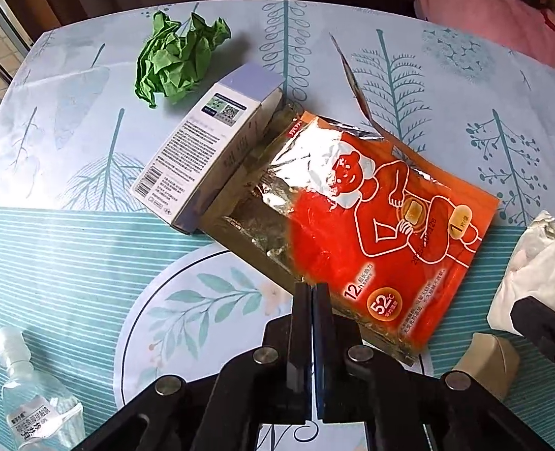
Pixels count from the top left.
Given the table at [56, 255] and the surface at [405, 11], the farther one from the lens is the surface at [405, 11].
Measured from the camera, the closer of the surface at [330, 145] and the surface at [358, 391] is the surface at [358, 391].
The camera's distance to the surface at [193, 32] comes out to 0.19m.
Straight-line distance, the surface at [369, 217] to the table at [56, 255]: 0.22m.
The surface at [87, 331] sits 0.17m from the camera.
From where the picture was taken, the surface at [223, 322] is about 0.17m away.
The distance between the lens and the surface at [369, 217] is 0.17m.
